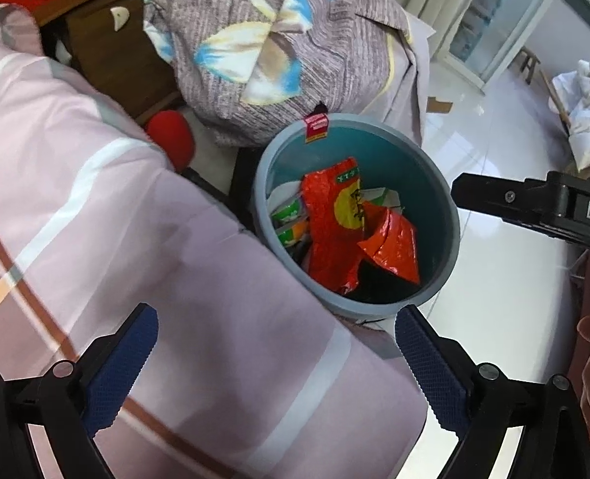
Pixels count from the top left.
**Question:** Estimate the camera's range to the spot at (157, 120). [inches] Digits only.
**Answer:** 24.3

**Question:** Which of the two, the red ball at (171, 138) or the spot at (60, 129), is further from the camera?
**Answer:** red ball at (171, 138)

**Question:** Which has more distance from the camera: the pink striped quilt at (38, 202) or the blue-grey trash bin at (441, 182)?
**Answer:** blue-grey trash bin

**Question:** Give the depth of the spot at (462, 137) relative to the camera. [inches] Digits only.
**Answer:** 42.1

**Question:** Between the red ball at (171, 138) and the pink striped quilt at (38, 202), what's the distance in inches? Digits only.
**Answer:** 21.0

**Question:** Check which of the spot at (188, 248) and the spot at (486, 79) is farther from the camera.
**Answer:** spot at (486, 79)

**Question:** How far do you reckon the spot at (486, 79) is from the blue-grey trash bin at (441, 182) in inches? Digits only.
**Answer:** 58.8

